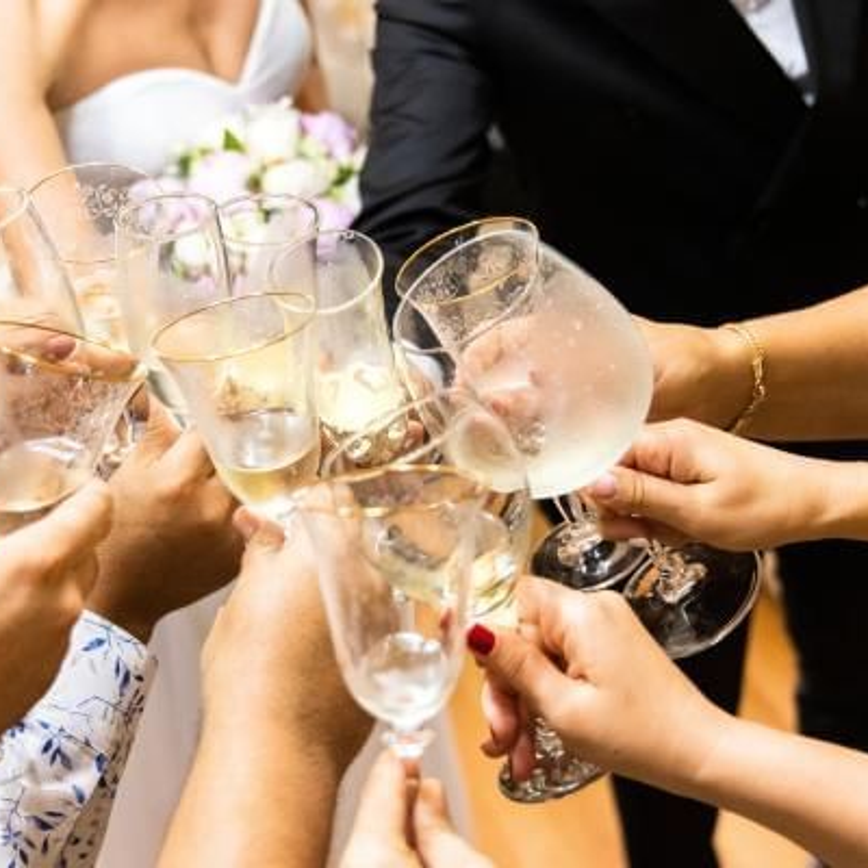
Judging by eye, the wine glass at <35, 443> is one hundred centimetres from the camera.
The longest measurement of the gold bracelet at <756, 374> is around six centimetres.
A string stretched from the gold bracelet at <756, 374> to the wine glass at <35, 443> would measure forty-eight centimetres.
The camera sees the gold bracelet at <756, 374> at a depth of one hundred twenty-four centimetres.
